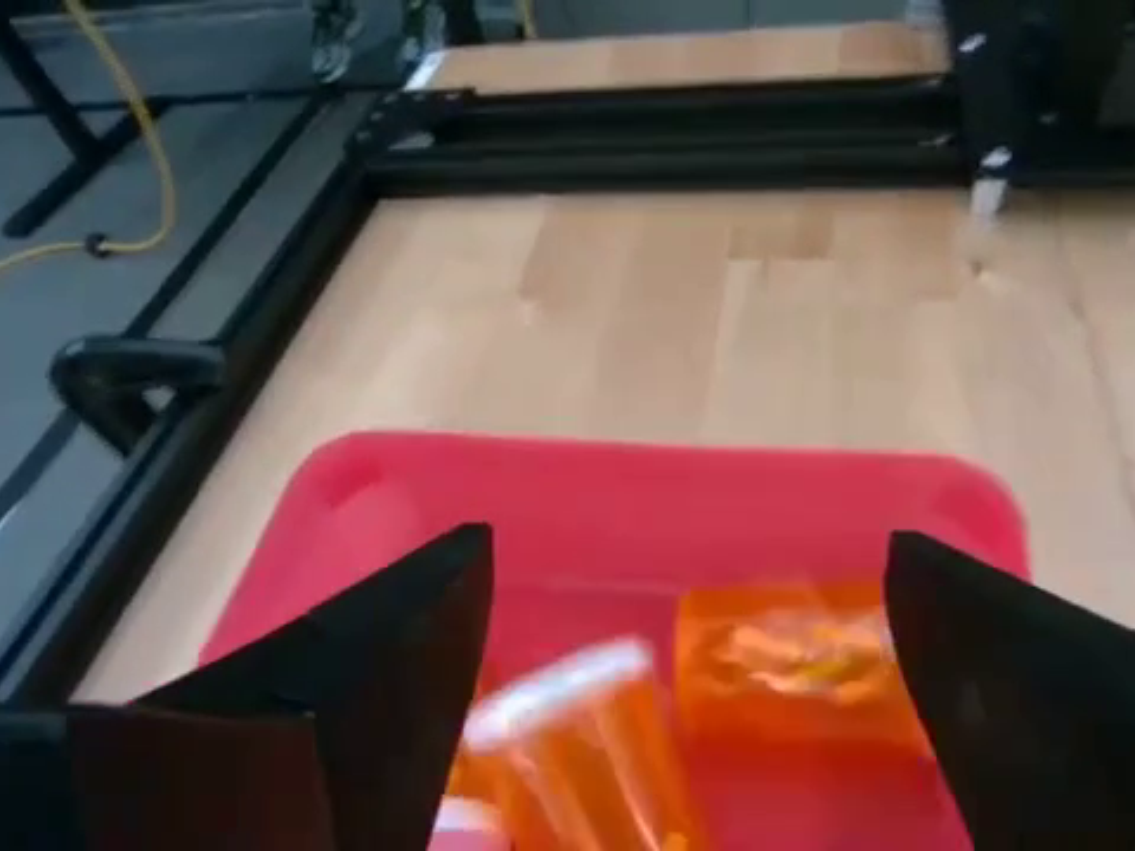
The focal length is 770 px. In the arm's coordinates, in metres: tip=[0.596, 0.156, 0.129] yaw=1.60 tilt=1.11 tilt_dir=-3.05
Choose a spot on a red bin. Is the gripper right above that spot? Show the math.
Red bin: at (566, 495)
Where the gripper would land: (726, 823)
Offset right in the picture ≈ -0.036 m
Offset up in the picture ≈ 0.075 m
Picture right, in the arm's axes = (cos(yaw), sin(yaw)) = (cos(1.60), sin(1.60)) = (-0.029, 1.000)
Picture up, in the arm's axes = (-sin(yaw), cos(yaw)) = (-1.000, -0.029)
Move = offset right * picture right + offset up * picture up = -0.036 * (-0.029, 1.000) + 0.075 * (-1.000, -0.029) = (-0.074, -0.038) m
Target = tip + move = (0.596, 0.156) + (-0.074, -0.038) = (0.522, 0.118) m
Distance to move = sqrt((-0.074)^2 + (-0.038)^2) = 0.083 m
Lined up (within 0.02 m)? 0.083 >= 0.02, so no
